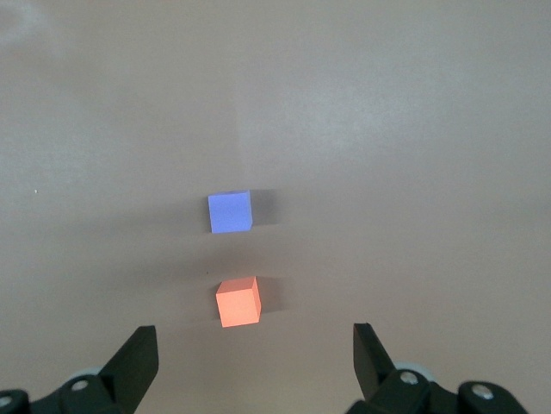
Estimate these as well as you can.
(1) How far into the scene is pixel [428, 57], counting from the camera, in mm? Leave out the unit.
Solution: 535
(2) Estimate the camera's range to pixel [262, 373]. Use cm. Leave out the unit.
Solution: 63.2
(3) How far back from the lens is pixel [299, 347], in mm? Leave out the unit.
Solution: 622
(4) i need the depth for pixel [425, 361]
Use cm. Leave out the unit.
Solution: 62.0
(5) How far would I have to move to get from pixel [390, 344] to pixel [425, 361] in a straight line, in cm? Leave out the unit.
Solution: 7.7
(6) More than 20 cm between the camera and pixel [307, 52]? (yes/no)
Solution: Yes.
